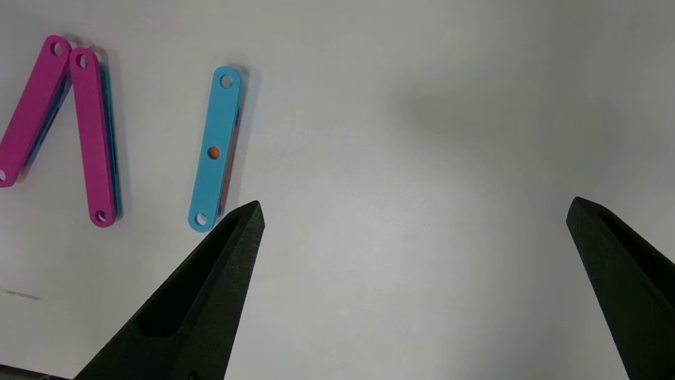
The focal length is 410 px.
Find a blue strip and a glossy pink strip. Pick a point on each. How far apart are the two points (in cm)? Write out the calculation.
Blue strip: pixel (223, 96), depth ~ 27.9 cm
Glossy pink strip: pixel (84, 66), depth ~ 29.1 cm
Gap across the image ~ 10.9 cm
Depth gap = 29.1 - 27.9 = 1.2 cm
Distance = sqrt(gap across the image**2 + depth gap**2) = sqrt(10.9**2 + 1.2**2) = 11.0 cm
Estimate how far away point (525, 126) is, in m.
0.272
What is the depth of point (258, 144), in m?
0.296
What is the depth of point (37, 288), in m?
0.346
